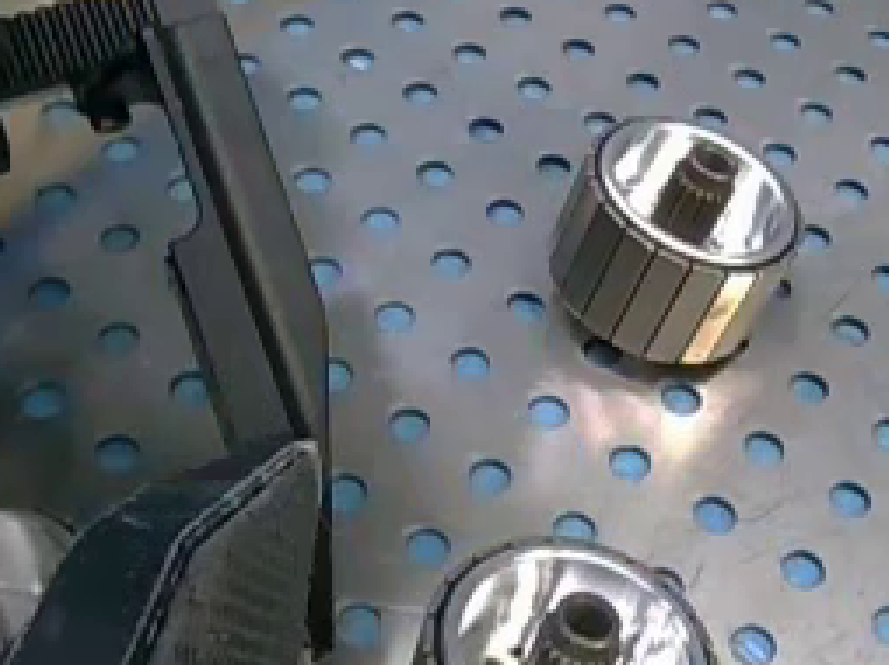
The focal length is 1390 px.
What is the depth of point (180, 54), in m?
0.166
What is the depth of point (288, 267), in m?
0.168
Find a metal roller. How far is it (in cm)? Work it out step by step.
Location: (677, 232)
Edge pixels: (619, 347), (724, 137)
Span in the image = √((724 - 619)² + (347 - 137)²) = 235 px
Physical span ≈ 3.8 cm
Distance = focal length × physical span / span in the image = 1390 × 3.8 / 235 = 22.5 cm
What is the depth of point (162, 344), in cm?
21.4
